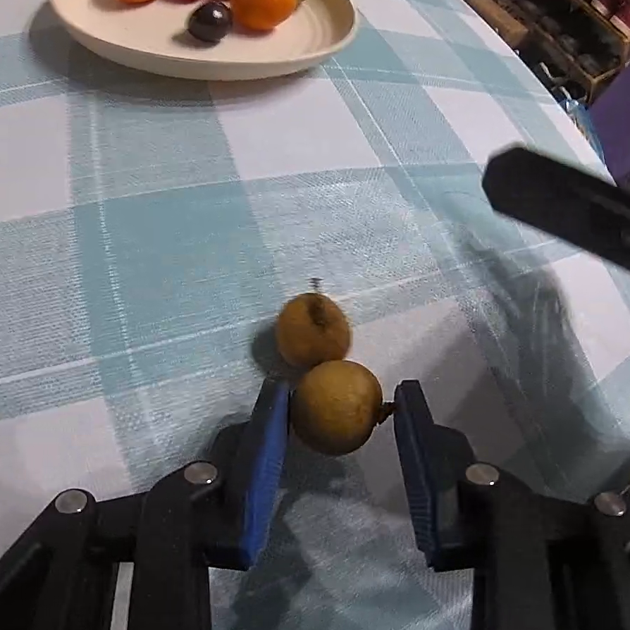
Operator: Camera-wise, the brownish fruit seen at 339,404 or the blue-and-white checked cloth, which is closer?
Robot: The brownish fruit.
Operator: To pick up the brownish fruit seen at 339,404, how wide is it across?
Robot: 0.025 m.
